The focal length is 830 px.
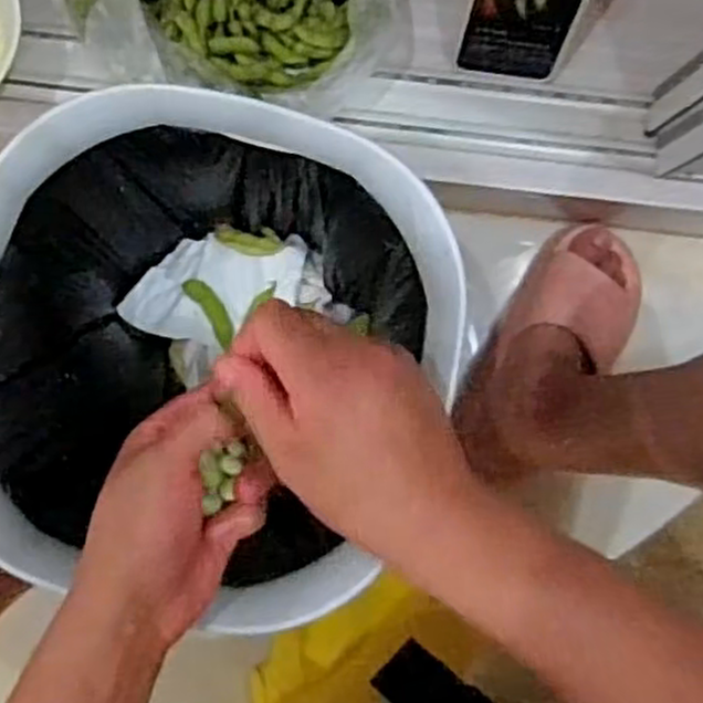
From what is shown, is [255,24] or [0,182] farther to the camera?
[255,24]

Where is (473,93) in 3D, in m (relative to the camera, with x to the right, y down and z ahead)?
(0.093, -0.197, 0.622)

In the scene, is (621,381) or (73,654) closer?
(73,654)

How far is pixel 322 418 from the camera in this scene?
33.1 cm

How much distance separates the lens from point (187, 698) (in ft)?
2.48

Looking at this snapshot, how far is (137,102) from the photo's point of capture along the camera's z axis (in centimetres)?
44.0

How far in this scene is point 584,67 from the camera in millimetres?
619

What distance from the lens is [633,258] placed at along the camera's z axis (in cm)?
72.8

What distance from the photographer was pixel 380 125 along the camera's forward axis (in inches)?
24.45

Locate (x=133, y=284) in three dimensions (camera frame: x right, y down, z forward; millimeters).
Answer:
(-160, -50, 603)

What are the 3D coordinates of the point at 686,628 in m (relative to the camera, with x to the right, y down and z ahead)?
(0.133, 0.109, 0.348)

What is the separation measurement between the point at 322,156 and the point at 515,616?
0.26m

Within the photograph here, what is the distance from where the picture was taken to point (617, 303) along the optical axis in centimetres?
70.4

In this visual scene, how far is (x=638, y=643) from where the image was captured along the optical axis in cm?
32.9

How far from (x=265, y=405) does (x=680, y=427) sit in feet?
0.91

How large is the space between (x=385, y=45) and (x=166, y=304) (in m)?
0.24

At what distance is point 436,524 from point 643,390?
9.75 inches

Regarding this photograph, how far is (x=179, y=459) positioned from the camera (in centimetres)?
36.7

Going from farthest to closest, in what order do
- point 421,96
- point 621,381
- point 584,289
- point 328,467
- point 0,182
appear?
point 584,289
point 421,96
point 621,381
point 0,182
point 328,467

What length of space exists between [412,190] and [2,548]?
0.28 meters

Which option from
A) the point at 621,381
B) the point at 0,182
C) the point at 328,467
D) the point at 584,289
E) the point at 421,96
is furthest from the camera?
the point at 584,289

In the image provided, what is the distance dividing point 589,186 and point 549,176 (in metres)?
0.03

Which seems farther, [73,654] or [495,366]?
[495,366]
